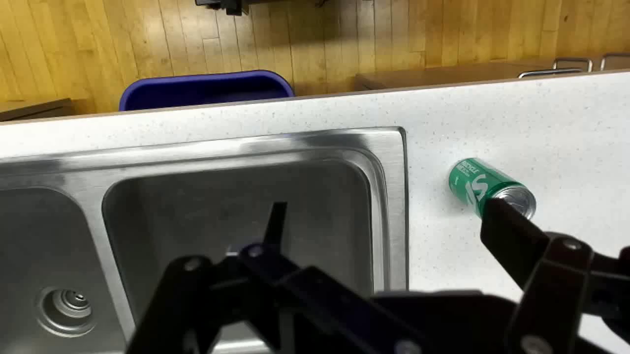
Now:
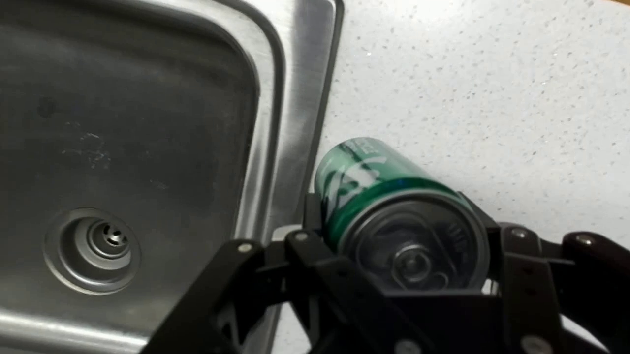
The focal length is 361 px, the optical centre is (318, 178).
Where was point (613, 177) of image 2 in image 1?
[580, 170]
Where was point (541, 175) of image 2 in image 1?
[536, 182]
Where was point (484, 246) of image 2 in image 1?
on the gripper
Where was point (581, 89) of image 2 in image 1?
[543, 131]
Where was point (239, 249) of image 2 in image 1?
on the gripper
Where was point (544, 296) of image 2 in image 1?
on the gripper
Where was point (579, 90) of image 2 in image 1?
[542, 133]
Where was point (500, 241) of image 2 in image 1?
on the gripper
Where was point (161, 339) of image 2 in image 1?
on the gripper
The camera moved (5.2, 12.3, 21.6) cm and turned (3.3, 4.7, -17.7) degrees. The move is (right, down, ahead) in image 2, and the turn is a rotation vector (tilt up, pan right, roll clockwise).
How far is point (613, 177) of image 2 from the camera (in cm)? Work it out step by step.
Same point in image 1: (580, 170)
Lens distortion: small
Without the rotation = (580, 170) rotated by (-3.3, -4.7, 17.7) degrees = (527, 262)
Parallax in x = 527 - 613 = -86 px
Pixels from centre = 527 - 318 = 209 px
Depth = (focal length × move right - pixels from centre × move ahead) / parallax = (361 × 5.2 - 209 × 21.6) / (-86) = (1877.2 - 4514.4) / (-86) = -2637.2 / (-86) = 30.7 cm
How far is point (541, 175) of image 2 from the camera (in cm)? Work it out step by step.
Same point in image 1: (536, 182)
Lens distortion: small
Without the rotation = (536, 182) rotated by (-3.3, -4.7, 17.7) degrees = (485, 261)
Parallax in y = 261 - 175 = 86 px
Pixels from centre = 261 - 178 = 83 px
Depth = (focal length × move down - pixels from centre × move ahead) / parallax = (361 × 12.3 - 83 × 21.6) / 86 = (4440.3 - 1792.8) / 86 = 2647.5 / 86 = 30.8 cm
